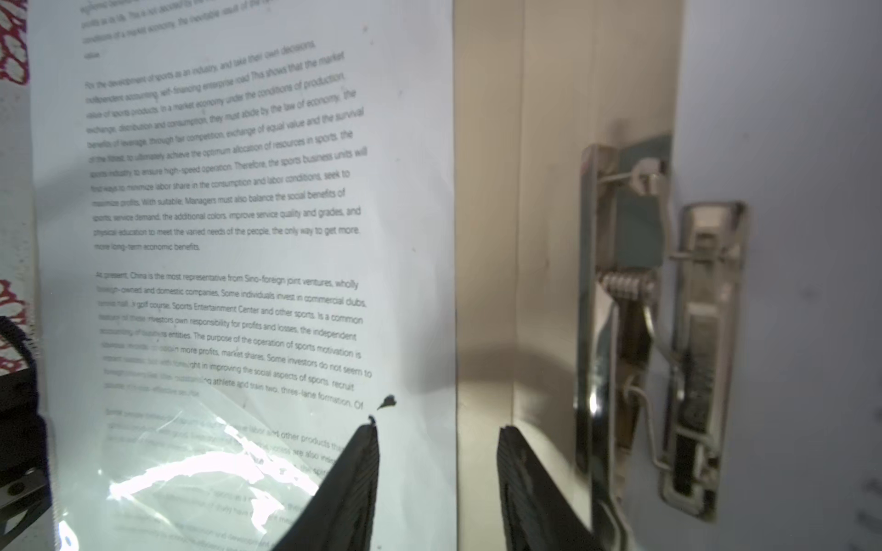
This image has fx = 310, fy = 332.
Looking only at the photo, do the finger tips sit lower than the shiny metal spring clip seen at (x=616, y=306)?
Yes.
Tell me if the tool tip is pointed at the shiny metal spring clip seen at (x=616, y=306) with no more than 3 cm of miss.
No.
